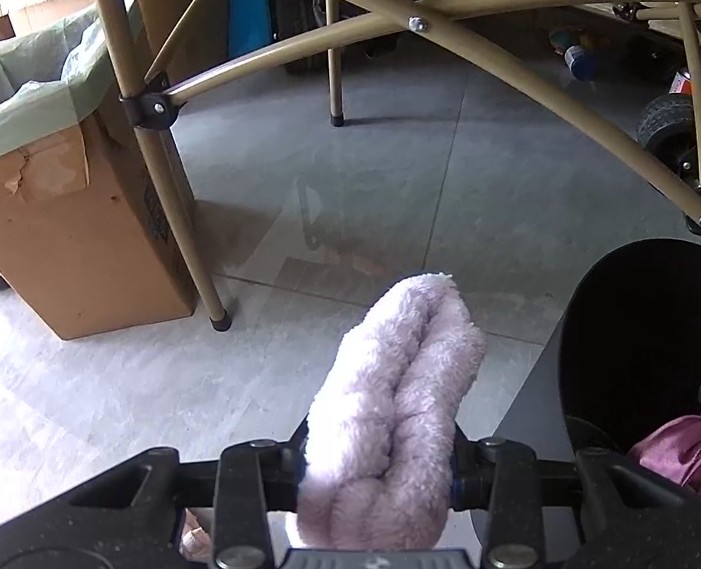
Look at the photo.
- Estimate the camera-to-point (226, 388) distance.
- 0.504 m
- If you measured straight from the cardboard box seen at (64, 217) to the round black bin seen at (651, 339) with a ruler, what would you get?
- 0.535 m
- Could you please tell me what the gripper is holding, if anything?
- The gripper is holding a fluffy, pale lilac cloth item.
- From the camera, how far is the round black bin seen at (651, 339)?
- 0.319 m
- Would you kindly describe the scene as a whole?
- The view looks down at a grey tiled floor beneath a folding frame with tan tubular legs. A cardboard box with a pale green plastic liner stands on the left, and a black container with pinkish-purple fabric inside is on the right. The gripper is in the foreground, and some clutter sits in the background.
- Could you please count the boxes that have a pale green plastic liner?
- There is one box with a pale green plastic liner.
